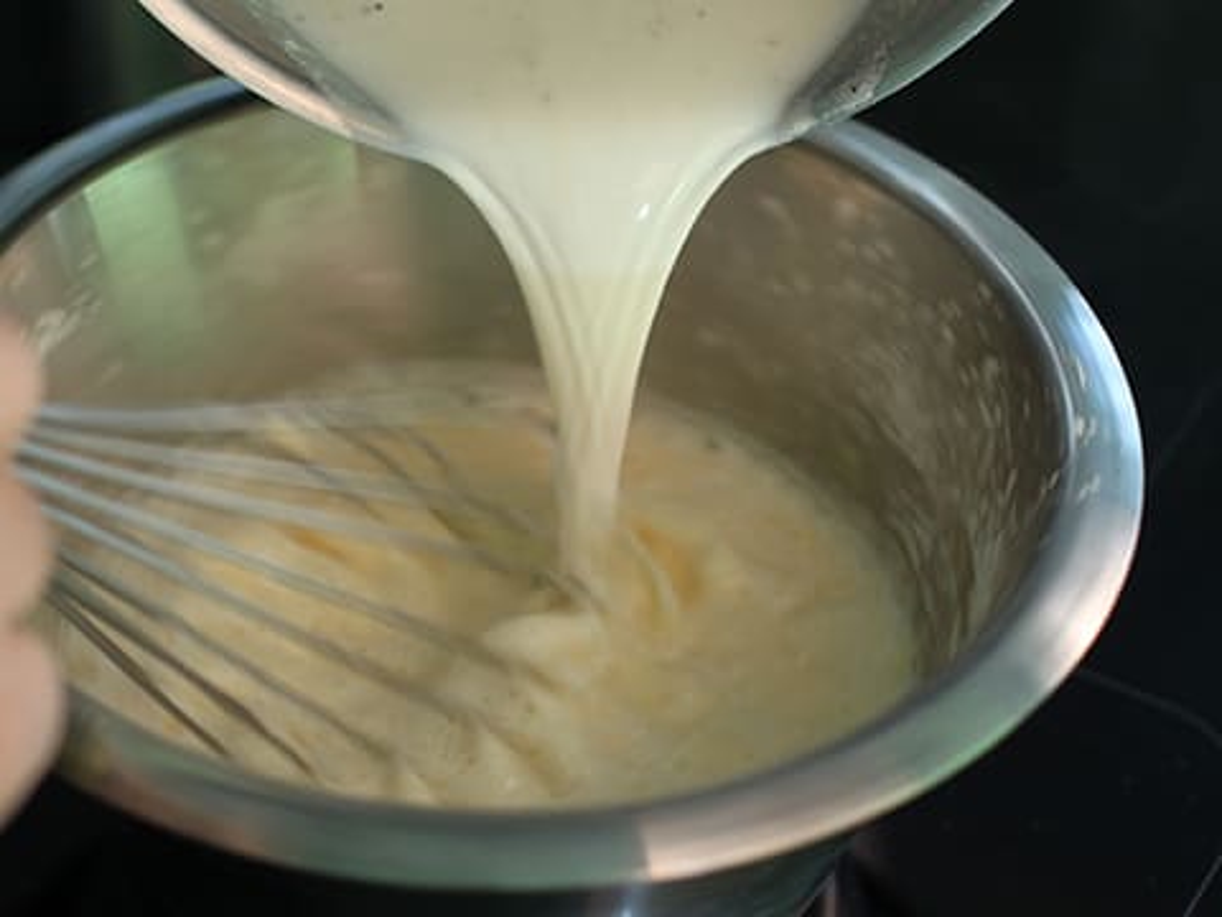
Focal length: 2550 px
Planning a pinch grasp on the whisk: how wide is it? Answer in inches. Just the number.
2.9

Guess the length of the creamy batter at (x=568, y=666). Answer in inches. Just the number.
6.4

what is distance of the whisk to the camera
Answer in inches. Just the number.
19.3

